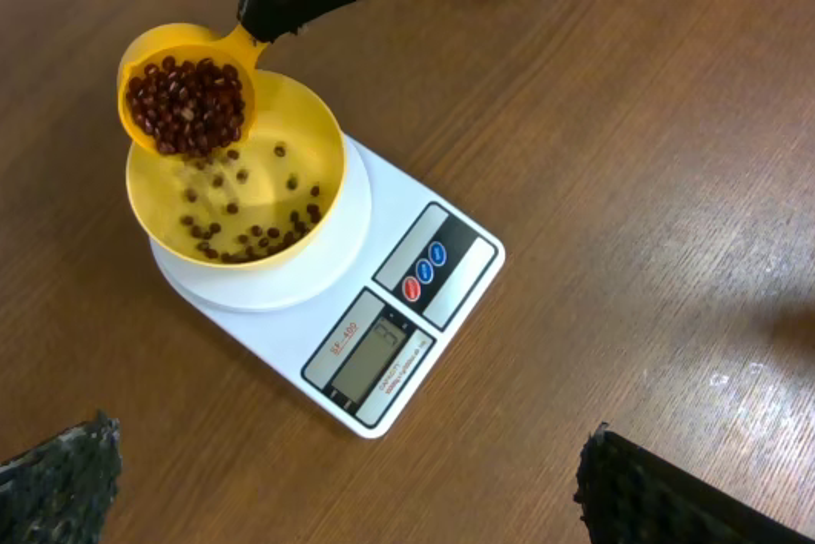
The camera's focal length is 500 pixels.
Input: Do I correct left or right to get aligned with the display at (381, 343)?
Output: Right, no doubt.
Input: Can you tell me the distance from the gripper's fingers to the white scale at (347, 315), in mm?
Output: That's about 214mm.
Input: Still short of the display at (381, 343) after the jaws advance 80mm straight ahead? Write 1 for yes and 0 for no.
Output: 1
